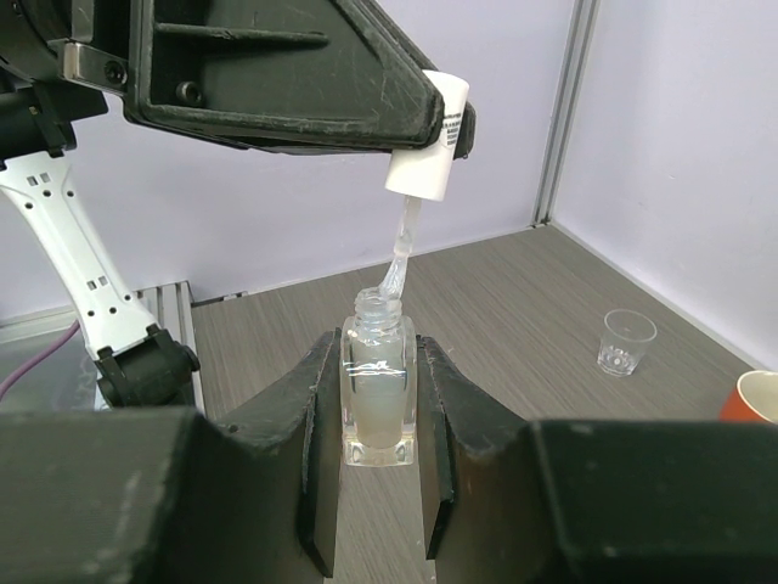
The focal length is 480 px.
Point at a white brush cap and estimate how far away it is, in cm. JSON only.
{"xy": [419, 173], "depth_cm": 12.1}
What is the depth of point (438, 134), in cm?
11.7
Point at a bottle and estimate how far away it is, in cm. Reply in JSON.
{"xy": [379, 337], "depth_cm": 12.6}
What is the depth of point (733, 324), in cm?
70.1
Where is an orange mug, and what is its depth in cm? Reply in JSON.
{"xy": [751, 402], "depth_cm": 50.6}
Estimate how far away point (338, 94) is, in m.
0.120
